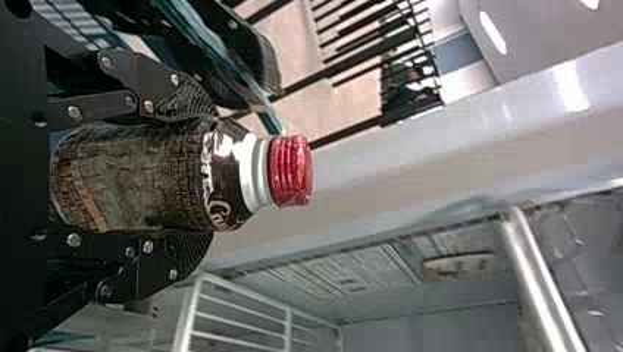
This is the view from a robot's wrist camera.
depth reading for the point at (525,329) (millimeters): 426
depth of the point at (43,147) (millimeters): 81
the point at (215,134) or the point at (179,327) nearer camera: point at (215,134)
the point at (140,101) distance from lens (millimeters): 121
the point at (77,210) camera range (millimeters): 144
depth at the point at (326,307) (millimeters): 468
